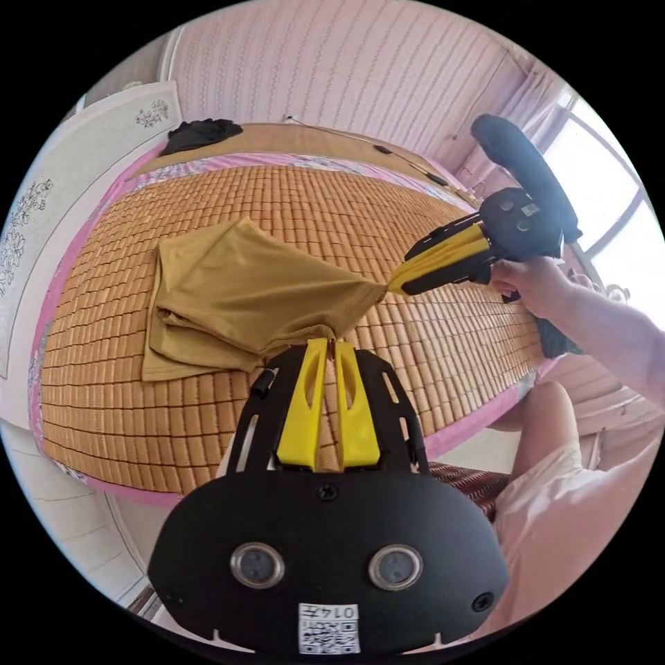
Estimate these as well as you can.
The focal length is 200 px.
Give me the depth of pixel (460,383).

36.0 cm

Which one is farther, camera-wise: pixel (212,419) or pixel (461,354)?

Pixel (461,354)

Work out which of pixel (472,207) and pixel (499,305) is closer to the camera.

Pixel (499,305)

